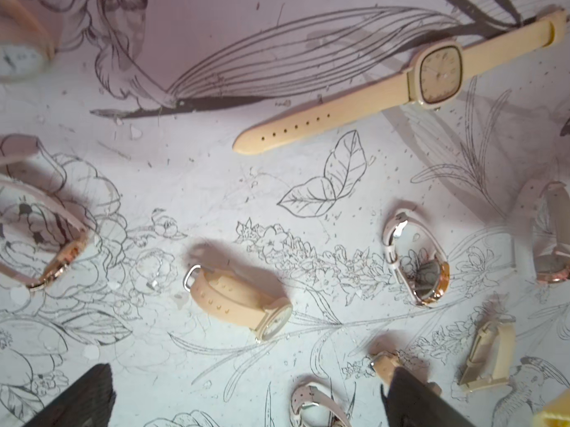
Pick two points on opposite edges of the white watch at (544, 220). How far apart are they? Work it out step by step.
Real size ~ 7.5 cm
Endpoints: (539, 179), (552, 282)
Size in pixels = sqrt((552 - 539)**2 + (282 - 179)**2) = 104 px
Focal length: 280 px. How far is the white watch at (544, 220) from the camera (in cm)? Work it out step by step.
Distance = focal length * real size / size in pixels = 280 * 7.5 / 104 = 20.2 cm
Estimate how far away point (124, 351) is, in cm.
19.8
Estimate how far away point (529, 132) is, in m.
0.201
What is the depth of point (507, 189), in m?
0.213
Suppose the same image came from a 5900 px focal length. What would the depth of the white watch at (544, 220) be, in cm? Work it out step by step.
Distance = focal length * real size / size in pixels = 5900 * 7.5 / 104 = 425.5 cm
